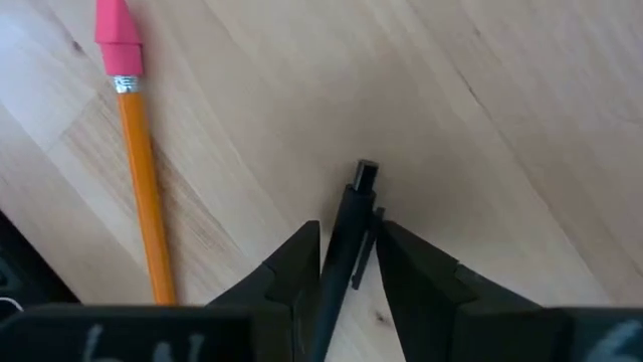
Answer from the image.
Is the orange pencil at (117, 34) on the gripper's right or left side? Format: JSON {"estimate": "left"}
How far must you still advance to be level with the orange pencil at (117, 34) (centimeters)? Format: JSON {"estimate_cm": 1.7}
